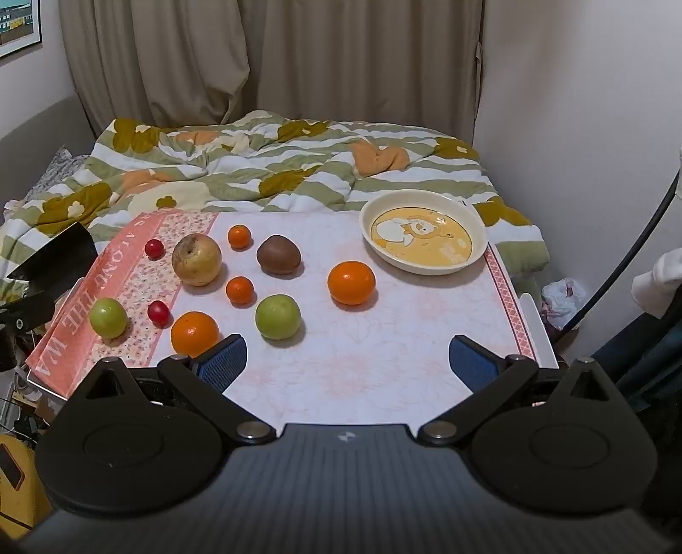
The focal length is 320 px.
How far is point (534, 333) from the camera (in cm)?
33.8
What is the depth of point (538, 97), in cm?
82.5
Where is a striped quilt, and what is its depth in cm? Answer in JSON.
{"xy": [264, 162], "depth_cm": 107.8}
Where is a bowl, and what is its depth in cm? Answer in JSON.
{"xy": [403, 229], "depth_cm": 50.6}
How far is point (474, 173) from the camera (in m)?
1.009
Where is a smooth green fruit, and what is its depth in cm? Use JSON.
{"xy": [278, 314], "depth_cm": 33.6}
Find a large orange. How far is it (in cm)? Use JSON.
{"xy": [195, 331], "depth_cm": 31.0}
